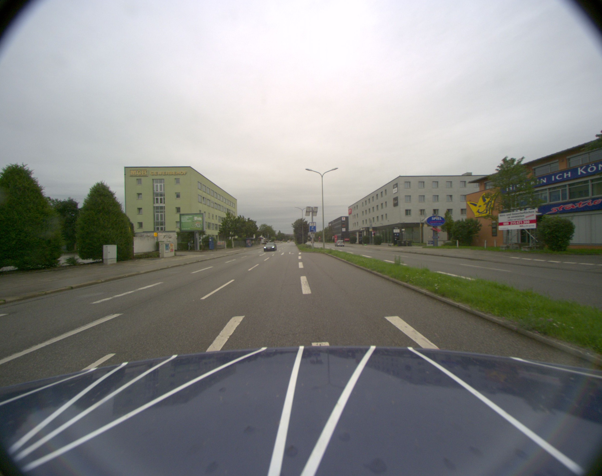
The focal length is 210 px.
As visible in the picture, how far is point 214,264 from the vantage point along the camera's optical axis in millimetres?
17252

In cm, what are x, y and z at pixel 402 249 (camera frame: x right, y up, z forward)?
(1435, -128, 3033)

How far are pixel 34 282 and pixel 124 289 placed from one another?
502cm

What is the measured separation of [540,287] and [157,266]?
20827 mm

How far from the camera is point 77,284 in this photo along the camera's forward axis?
30.9 ft

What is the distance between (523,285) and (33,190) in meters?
23.6

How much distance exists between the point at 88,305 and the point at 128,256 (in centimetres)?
1347

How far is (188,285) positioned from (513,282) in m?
12.8

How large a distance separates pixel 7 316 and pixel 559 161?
40.9 m

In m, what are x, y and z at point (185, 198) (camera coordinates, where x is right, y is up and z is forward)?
(-26.78, 9.52, 48.52)

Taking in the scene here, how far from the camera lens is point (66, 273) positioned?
1191cm

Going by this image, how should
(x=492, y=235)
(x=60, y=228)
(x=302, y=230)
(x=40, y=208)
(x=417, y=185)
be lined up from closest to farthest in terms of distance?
(x=40, y=208) < (x=60, y=228) < (x=492, y=235) < (x=417, y=185) < (x=302, y=230)

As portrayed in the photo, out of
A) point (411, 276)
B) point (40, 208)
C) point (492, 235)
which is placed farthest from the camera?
point (492, 235)

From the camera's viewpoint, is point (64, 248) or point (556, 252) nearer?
point (64, 248)

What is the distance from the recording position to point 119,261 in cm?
1678

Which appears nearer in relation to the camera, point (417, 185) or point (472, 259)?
point (472, 259)

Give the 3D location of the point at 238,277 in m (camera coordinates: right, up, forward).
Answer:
(-3.13, -1.83, 10.34)

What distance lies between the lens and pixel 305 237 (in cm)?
6434

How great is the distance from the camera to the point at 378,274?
28.6ft

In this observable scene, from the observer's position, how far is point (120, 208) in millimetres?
17525

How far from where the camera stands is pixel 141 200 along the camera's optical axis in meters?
48.1

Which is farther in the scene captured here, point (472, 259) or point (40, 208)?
point (472, 259)

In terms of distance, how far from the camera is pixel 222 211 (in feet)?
227
